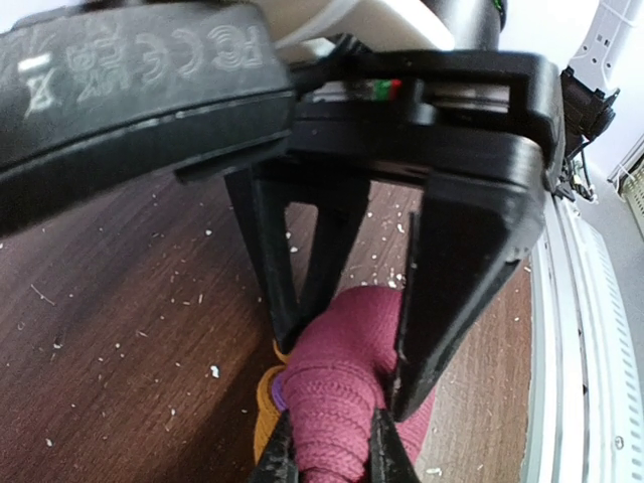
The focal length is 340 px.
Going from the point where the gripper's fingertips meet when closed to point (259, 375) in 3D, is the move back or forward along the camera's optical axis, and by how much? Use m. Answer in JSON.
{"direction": "forward", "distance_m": 0.034}

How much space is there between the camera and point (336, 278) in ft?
0.462

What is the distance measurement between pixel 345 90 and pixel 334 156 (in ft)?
0.058

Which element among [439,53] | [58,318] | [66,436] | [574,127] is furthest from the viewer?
[574,127]

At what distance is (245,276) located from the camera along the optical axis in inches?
6.11

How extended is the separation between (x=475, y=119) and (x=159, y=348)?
132mm

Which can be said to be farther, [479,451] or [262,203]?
[479,451]

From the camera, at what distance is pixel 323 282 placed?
0.138 meters

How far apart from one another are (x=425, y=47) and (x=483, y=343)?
158 mm

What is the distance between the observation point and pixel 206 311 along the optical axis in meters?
0.137

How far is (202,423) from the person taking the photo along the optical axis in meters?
0.108

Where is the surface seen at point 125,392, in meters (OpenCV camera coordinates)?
(-0.078, 0.054, 0.104)

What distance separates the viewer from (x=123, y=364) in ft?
0.363

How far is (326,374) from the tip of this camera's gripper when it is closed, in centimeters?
2.0

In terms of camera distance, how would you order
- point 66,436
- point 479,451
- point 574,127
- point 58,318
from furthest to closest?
point 574,127 → point 479,451 → point 58,318 → point 66,436

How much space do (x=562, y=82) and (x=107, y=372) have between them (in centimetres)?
50.2

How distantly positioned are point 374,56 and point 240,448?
13.2 cm

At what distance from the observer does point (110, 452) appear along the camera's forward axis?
88mm

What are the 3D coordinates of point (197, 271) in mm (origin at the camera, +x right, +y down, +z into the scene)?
(-62, 9, 149)

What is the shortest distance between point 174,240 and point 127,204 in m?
0.038

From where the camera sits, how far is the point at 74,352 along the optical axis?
4.13 inches

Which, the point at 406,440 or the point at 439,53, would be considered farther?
the point at 406,440

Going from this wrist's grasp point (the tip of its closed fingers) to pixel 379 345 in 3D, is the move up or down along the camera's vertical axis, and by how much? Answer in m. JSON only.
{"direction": "up", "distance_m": 0.023}

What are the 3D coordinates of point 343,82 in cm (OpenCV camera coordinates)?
(0.3, -4.3, 7.9)

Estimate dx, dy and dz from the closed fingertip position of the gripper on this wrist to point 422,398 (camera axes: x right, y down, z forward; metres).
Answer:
(0.027, -0.007, 0.002)

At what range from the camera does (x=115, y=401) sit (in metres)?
0.101

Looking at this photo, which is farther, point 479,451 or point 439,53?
point 479,451
